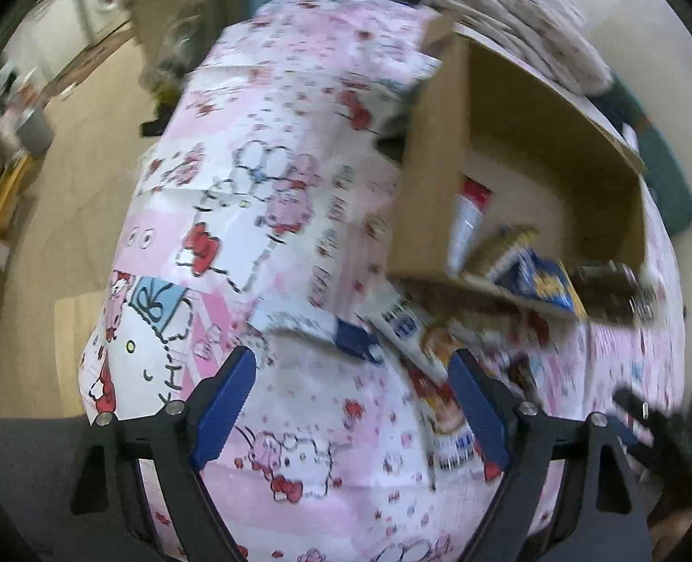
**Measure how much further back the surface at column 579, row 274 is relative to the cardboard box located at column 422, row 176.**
roughly 51 millimeters

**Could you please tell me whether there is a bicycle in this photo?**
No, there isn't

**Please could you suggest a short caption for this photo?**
Packets and a box on a cartoon-print cloth

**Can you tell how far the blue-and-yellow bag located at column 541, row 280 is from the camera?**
roughly 217 millimeters

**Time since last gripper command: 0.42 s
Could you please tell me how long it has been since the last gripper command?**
0.42 s

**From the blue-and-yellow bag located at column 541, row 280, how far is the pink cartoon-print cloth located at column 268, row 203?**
roughly 255 millimeters

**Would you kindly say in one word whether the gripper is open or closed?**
Open

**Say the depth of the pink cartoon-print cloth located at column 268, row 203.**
roughly 213 millimeters

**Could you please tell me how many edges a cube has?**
12 edges

